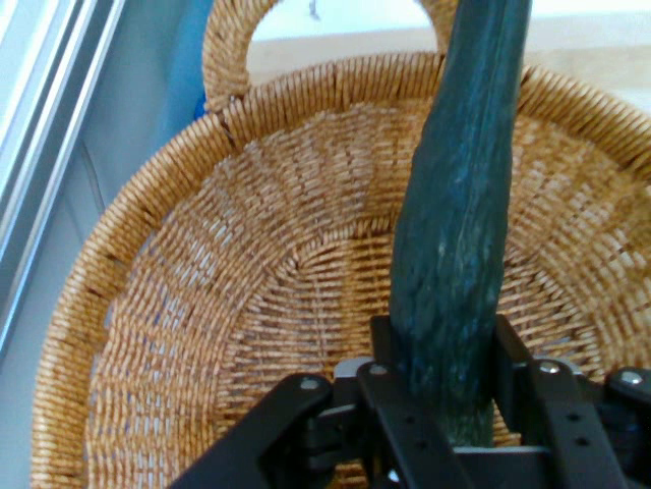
<question>At what distance from the camera does the cucumber at x=458, y=256 appear?
1) 15.6 cm
2) 29.4 cm</question>
<answer>1</answer>
<question>What's the distance to the spot at x=113, y=182 from the camera position?
1) 30.1 cm
2) 59.3 cm</question>
<answer>2</answer>
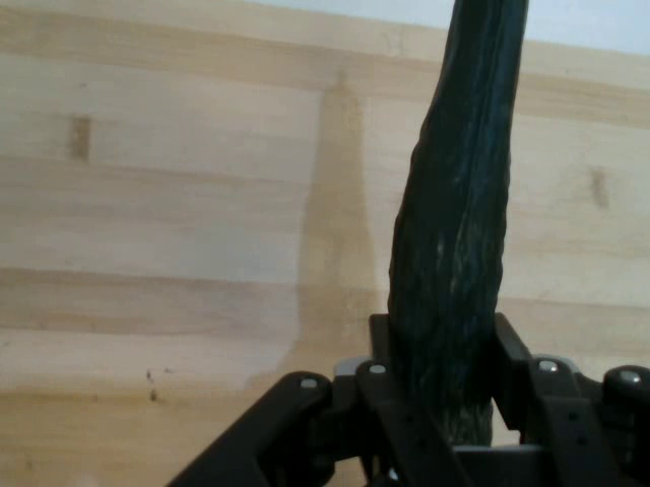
<question>At what distance from the camera does the spot at x=153, y=379 appear?
1) 24.9 cm
2) 68.5 cm
3) 41.3 cm
4) 15.0 cm</question>
<answer>1</answer>
<question>What's the distance to the cucumber at x=458, y=223 from the camera position?
1) 6.2 cm
2) 24.6 cm
3) 15.5 cm
4) 9.8 cm</question>
<answer>3</answer>
